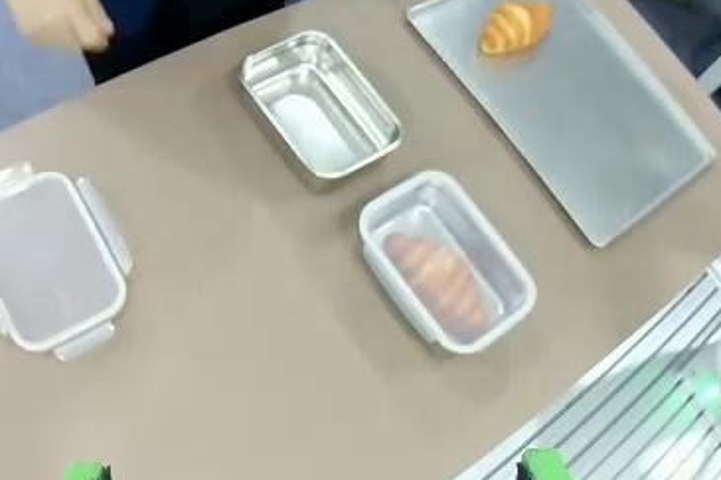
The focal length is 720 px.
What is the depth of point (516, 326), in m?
0.793
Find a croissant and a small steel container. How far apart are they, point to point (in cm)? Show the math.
Croissant: pixel (516, 28), depth: about 90.7 cm
Small steel container: pixel (330, 123), depth: about 84.7 cm
Difference in the image plane: about 29.6 cm
Depth difference = 90.7 - 84.7 = 6.0 cm
Distance = sqrt(difference in the image plane^2 + depth difference^2) = sqrt(29.6^2 + 6.0^2) = 30.2 cm
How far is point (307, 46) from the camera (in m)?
0.836
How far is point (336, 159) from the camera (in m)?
0.828
